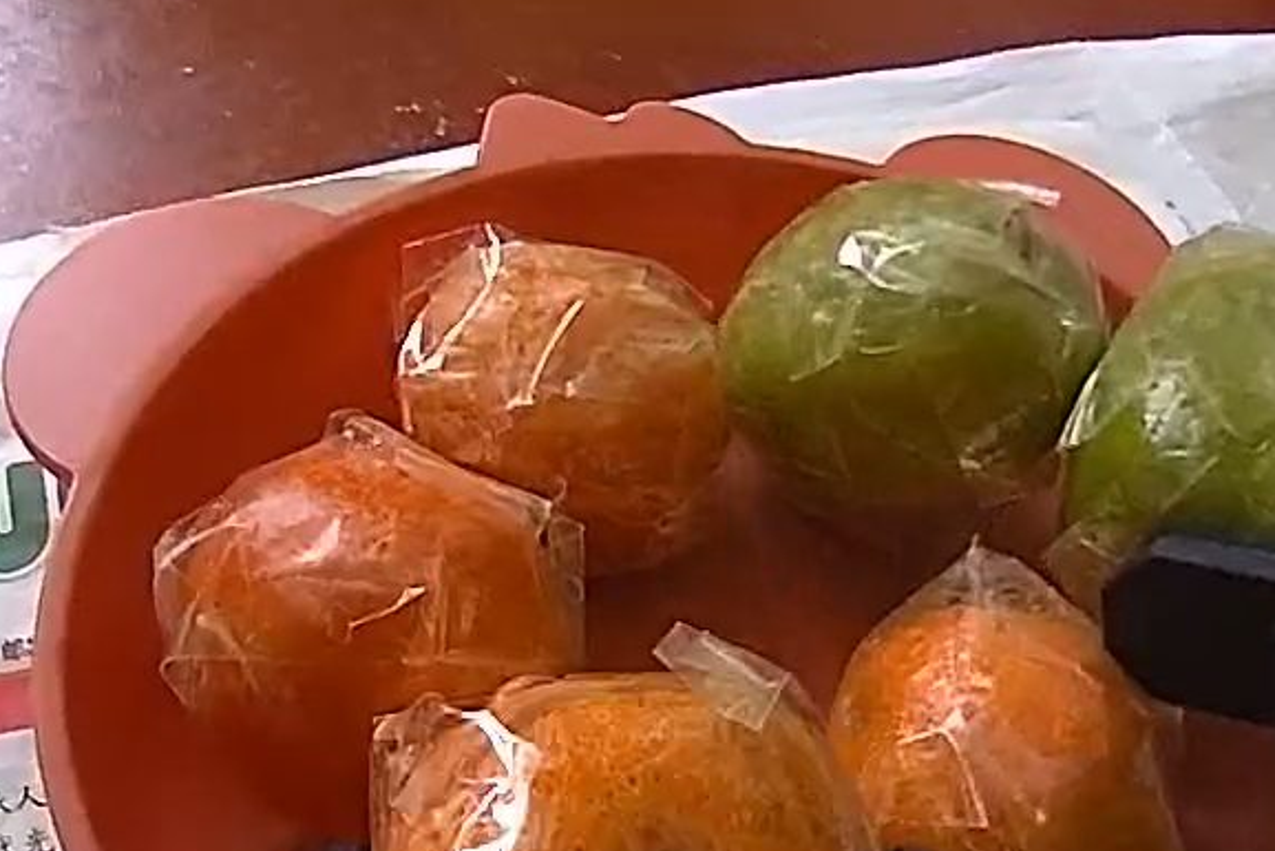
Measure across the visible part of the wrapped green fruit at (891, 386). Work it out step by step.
Actual size ≈ 4.1 cm
Opposite edges: (838, 520), (973, 181)
Size in the image = √((973 - 838)² + (520 - 181)²) = 365 px
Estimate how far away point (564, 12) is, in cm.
23.4
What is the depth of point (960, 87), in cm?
23.8
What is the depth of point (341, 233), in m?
0.159
